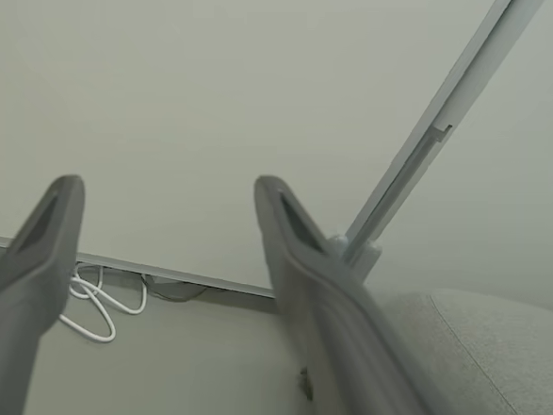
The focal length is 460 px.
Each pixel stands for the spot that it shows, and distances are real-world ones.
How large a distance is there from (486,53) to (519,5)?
84mm

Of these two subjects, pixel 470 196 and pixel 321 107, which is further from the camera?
pixel 470 196

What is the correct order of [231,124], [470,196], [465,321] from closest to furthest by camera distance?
1. [465,321]
2. [231,124]
3. [470,196]

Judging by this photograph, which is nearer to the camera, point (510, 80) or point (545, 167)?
point (510, 80)

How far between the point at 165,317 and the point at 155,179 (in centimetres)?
28.3

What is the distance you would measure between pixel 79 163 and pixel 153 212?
0.517 ft

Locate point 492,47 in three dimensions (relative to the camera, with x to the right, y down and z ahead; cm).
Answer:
(35.0, -26.4, 80.3)

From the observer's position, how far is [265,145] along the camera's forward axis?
777 mm

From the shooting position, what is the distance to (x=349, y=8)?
2.248 feet

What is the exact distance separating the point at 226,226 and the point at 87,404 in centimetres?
36.5

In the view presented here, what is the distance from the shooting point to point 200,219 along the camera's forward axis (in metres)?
0.823

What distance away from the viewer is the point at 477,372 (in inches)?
22.65

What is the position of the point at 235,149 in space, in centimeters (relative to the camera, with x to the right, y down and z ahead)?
(-6.6, -9.6, 76.4)

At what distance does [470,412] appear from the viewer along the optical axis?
1.795 feet

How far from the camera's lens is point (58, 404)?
63.6cm

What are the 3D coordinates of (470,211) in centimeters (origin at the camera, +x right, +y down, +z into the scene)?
(37.9, 0.4, 100.8)

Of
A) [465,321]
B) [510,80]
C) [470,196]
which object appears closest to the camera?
[465,321]

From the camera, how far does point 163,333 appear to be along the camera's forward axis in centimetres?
84.2

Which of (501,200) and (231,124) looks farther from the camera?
(501,200)

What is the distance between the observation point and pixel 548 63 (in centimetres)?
84.9

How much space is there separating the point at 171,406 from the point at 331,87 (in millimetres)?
561

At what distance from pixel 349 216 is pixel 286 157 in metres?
0.195

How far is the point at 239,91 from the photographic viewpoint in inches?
27.83
